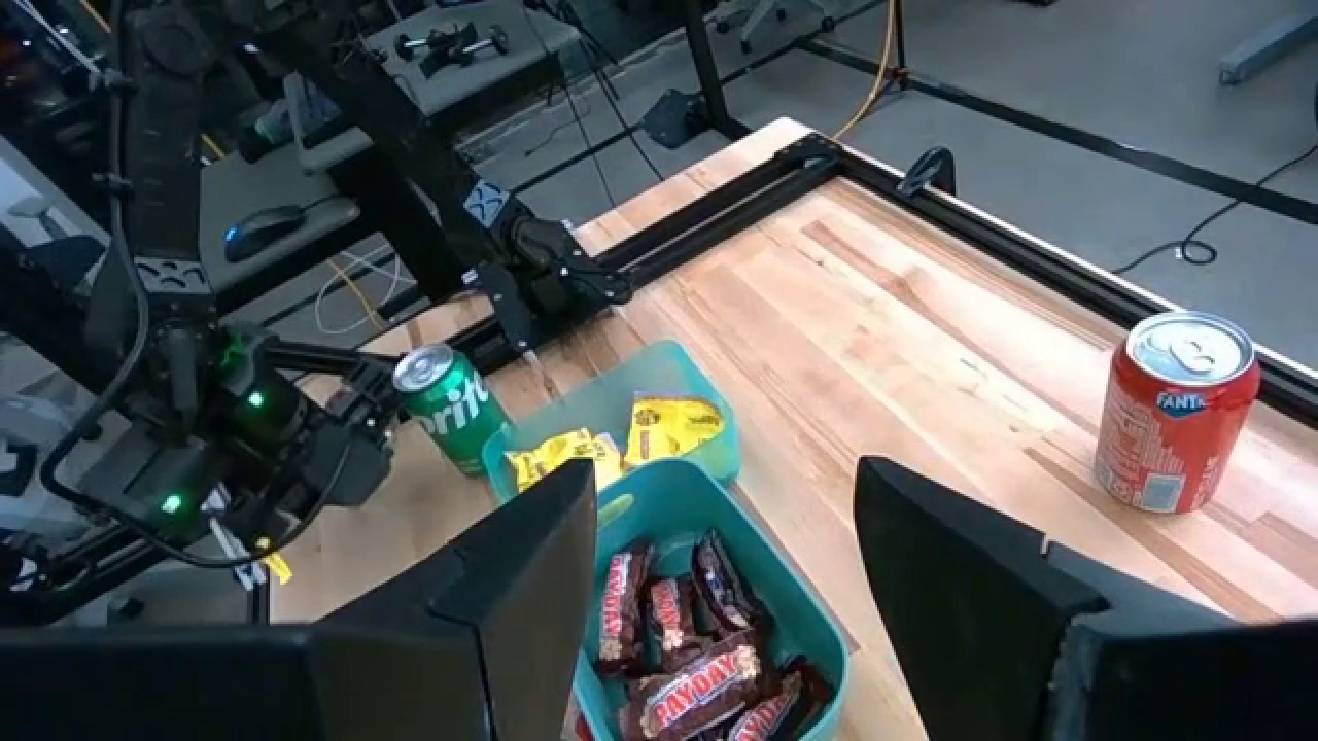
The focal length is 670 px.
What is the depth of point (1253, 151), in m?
1.835
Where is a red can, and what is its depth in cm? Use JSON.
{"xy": [1183, 381], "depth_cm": 34.2}
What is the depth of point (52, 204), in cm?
275.0
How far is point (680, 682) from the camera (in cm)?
38.2
